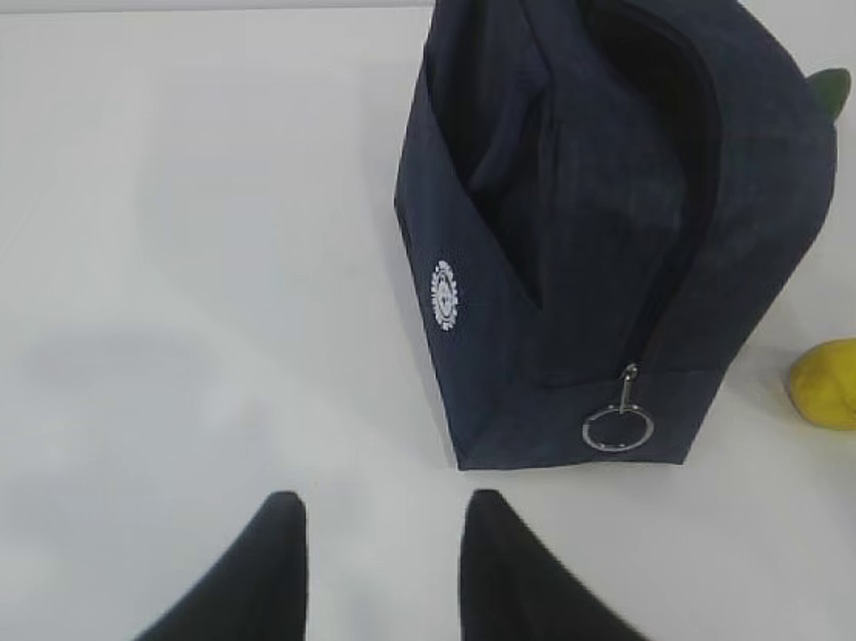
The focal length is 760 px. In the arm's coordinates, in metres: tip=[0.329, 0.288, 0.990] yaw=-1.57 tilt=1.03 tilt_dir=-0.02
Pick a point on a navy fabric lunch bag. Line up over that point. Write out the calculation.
Navy fabric lunch bag: at (601, 232)
Going straight down, the gripper lands: below the picture
Offset right in the picture ≈ 0.080 m
Offset up in the picture ≈ 0.145 m
Picture right, in the arm's axes = (cos(yaw), sin(yaw)) = (cos(-1.57), sin(-1.57)) = (0.001, -1.000)
Picture up, in the arm's axes = (-sin(yaw), cos(yaw)) = (1.000, 0.001)
Move = offset right · picture right + offset up · picture up = 0.080 · (0.001, -1.000) + 0.145 · (1.000, 0.001) = (0.145, -0.080) m
New position = tip + move = (0.329, 0.288) + (0.145, -0.080) = (0.474, 0.208) m
Distance to move = √(0.145² + (-0.080)²) = 0.166 m
Already lined up (within 0.02 m)? 0.166 ≥ 0.02, so no
